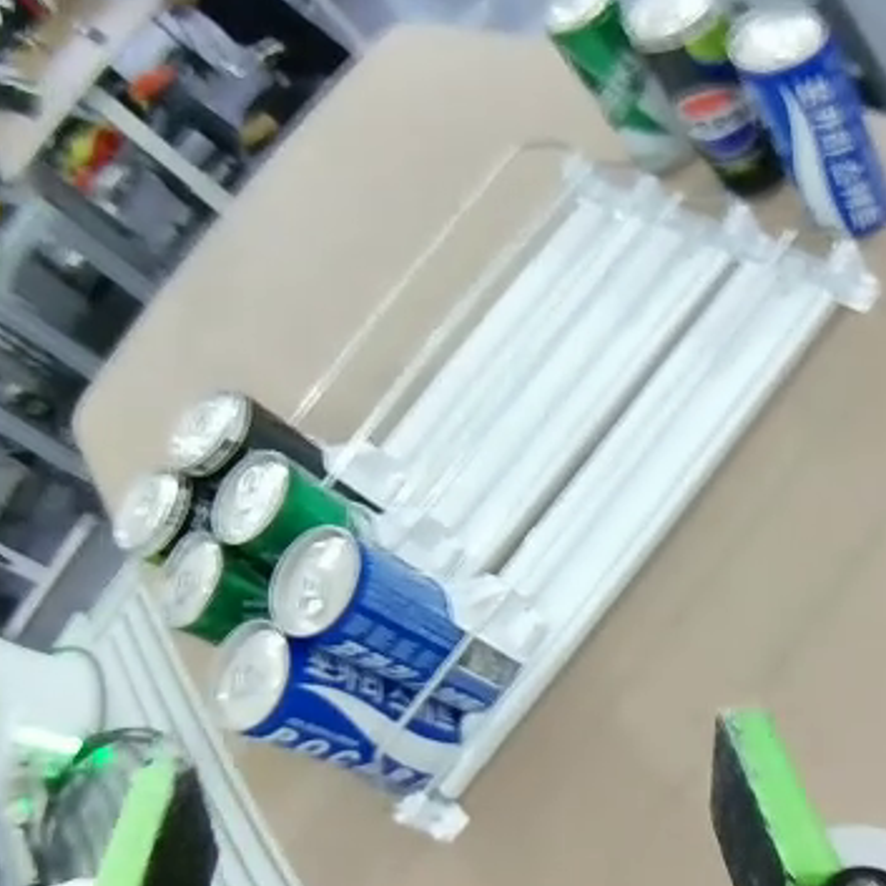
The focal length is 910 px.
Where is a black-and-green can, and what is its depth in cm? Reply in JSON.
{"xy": [269, 500], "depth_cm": 43.1}
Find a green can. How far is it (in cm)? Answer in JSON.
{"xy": [583, 16], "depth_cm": 49.1}
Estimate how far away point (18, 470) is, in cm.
297.6
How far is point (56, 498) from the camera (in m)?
2.854
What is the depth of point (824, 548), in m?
0.423
